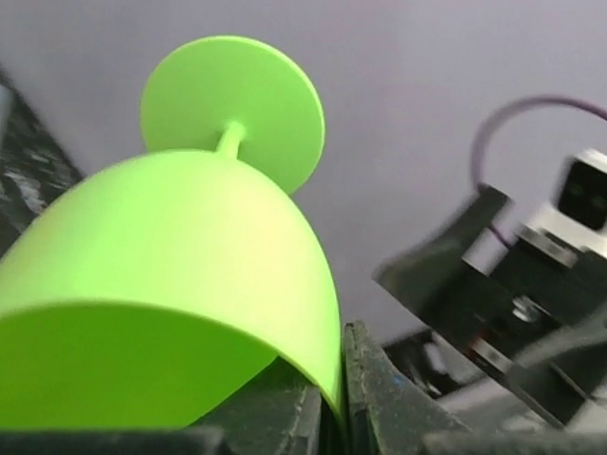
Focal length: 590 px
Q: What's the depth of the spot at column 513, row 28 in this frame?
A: 66.6 centimeters
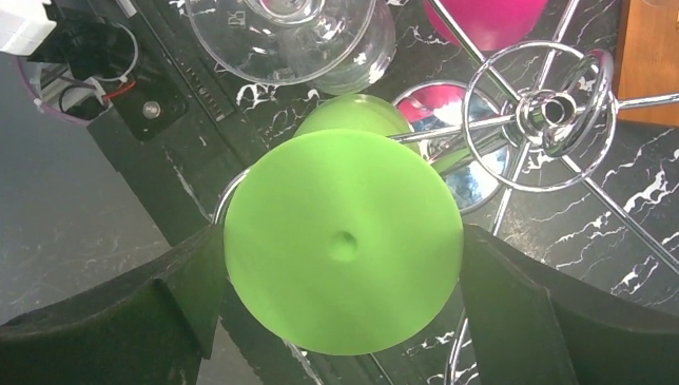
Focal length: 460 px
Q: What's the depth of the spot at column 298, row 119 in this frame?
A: 49.9 centimeters
